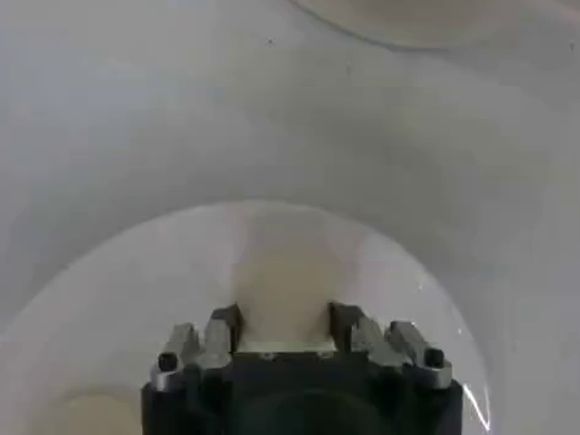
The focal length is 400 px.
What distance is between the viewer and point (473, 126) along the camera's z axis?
28.1 centimetres

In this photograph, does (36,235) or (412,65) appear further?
(412,65)

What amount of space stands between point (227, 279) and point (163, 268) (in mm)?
35

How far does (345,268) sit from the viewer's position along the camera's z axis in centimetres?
23.4

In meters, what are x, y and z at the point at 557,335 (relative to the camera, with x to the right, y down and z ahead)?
(0.194, 0.086, 0.298)

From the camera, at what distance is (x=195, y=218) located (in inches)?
8.10

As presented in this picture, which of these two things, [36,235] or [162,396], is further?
[36,235]

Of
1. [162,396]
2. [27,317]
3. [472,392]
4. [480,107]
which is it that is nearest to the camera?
[162,396]

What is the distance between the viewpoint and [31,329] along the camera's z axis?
189 millimetres

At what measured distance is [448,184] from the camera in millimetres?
276

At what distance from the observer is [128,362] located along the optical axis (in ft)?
0.698

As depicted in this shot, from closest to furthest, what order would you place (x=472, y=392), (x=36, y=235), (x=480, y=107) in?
(x=36, y=235), (x=472, y=392), (x=480, y=107)

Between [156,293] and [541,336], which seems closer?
[156,293]

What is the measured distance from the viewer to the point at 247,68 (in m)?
0.240

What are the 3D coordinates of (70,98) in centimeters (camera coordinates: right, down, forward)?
(-12.1, -6.6, 21.4)

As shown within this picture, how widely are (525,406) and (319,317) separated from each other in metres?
0.177

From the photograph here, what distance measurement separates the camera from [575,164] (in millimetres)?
304

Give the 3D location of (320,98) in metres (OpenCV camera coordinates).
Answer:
(0.019, -0.074, 0.252)

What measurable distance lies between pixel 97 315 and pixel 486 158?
26.6 centimetres

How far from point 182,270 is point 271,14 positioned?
0.163 metres

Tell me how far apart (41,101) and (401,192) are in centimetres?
22.1

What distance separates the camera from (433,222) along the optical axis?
0.893 ft

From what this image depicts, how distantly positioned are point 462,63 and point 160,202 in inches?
8.76
